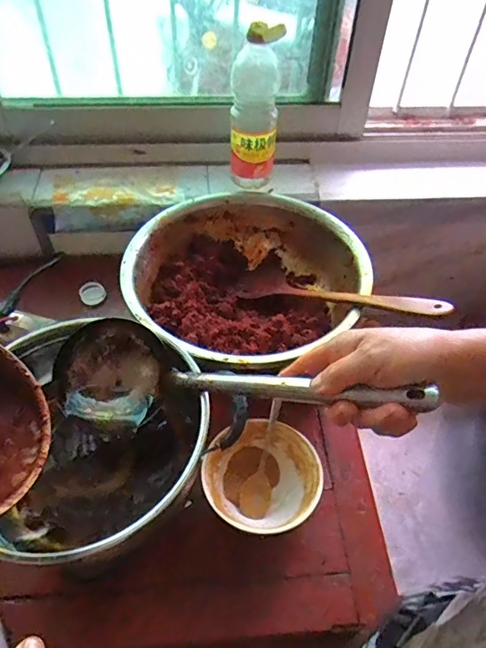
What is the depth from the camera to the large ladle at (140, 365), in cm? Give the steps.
Opposite edges: (55, 385), (436, 388)
True size across the line of sight ≈ 36.0 cm
Apparent size = √((436 − 55)² + (388 − 385)²) = 381 px
Focal length ≈ 470 px
Distance from the camera = focal length × true size ÷ apparent size = 470 × 36.0 ÷ 381 = 44.4 cm
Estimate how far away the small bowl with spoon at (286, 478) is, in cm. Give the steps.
Opposite edges: (200, 477), (324, 477)
True size across the line of sight ≈ 14.4 cm
Apparent size = 324 − 200 = 124 px
Distance from the camera = focal length × true size ÷ apparent size = 470 × 14.4 ÷ 124 = 54.6 cm
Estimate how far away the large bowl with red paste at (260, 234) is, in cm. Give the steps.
Opposite edges: (118, 280), (372, 280)
True size across the line of sight ≈ 38.7 cm
Apparent size = 372 − 118 = 254 px
Distance from the camera = focal length × true size ÷ apparent size = 470 × 38.7 ÷ 254 = 71.6 cm
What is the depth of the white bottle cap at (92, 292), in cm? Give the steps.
Opposite edges: (78, 294), (107, 294)
True size across the line of sight ≈ 4.8 cm
Apparent size = 107 − 78 = 29 px
Distance from the camera = focal length × true size ÷ apparent size = 470 × 4.8 ÷ 29 = 77.8 cm
